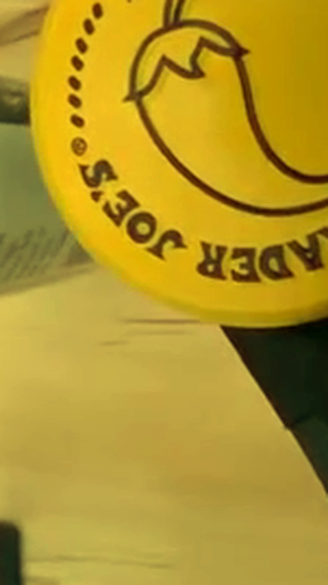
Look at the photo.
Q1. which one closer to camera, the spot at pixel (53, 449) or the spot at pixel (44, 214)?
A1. spot at pixel (44, 214)

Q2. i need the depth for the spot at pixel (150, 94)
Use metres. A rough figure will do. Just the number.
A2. 0.07

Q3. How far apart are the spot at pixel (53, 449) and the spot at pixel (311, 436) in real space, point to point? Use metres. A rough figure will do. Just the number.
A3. 0.19

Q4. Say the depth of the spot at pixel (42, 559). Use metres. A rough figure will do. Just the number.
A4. 0.26

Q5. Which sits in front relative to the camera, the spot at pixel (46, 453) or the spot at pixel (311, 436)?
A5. spot at pixel (311, 436)

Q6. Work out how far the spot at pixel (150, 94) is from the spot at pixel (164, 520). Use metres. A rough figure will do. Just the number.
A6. 0.19

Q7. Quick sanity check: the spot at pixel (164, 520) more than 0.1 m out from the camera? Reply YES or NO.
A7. YES

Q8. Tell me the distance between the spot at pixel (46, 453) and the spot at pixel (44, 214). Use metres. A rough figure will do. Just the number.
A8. 0.12

